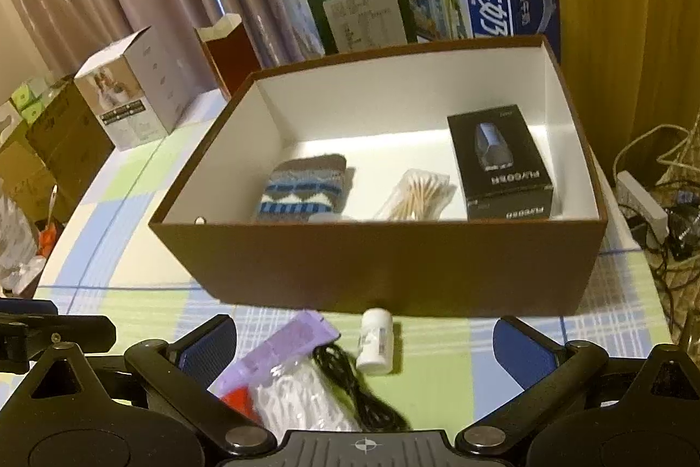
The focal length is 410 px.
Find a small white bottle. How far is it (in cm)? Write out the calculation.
Location: (376, 327)
Endpoints: (374, 374), (377, 307)
Size in pixels = √((377 − 374)² + (374 − 307)²) = 67 px
Actual size ≈ 5.3 cm
Distance = focal length × actual size / size in pixels = 410 × 5.3 / 67 = 32.4 cm
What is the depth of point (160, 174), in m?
0.59
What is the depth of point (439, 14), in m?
0.57
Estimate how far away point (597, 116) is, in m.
0.71
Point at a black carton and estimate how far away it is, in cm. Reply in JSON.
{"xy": [503, 173], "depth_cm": 34.1}
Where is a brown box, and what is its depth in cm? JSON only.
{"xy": [379, 106], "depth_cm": 45.9}
